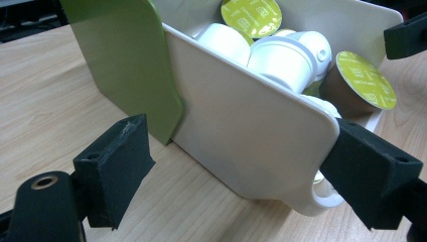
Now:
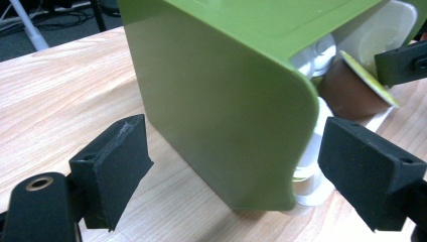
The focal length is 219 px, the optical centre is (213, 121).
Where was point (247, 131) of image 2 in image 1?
[141, 56]
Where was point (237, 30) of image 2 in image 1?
out of view
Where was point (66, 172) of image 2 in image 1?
[24, 132]
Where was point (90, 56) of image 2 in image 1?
[47, 47]
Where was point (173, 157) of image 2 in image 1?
[119, 115]
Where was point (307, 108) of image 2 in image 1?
[152, 18]
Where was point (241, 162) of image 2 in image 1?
[149, 88]
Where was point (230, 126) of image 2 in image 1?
[134, 58]
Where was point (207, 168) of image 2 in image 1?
[140, 112]
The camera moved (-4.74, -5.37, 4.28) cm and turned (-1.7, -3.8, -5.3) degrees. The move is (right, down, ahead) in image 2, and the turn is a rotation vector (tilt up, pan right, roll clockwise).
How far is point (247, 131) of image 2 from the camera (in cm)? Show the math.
Match in image 1: (141, 56)
Lens distortion: small
With the camera's turn undone = (141, 56) rotated by (1.7, 3.8, 5.3) degrees = (163, 44)
Parallax in y = 44 - 131 = -87 px
Pixels from centre = 44 - 121 = -77 px
Depth = (focal length × move down - pixels from centre × move ahead) / parallax = (219 × (-5.37) - (-77) × 4.28) / (-87) = (-1176.03 - (-329.56)) / (-87) = -846.47 / (-87) = 9.7 cm
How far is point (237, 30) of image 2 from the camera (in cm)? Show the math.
Match in image 1: out of view, so can't triangulate
Depth ≈ 8.0 cm
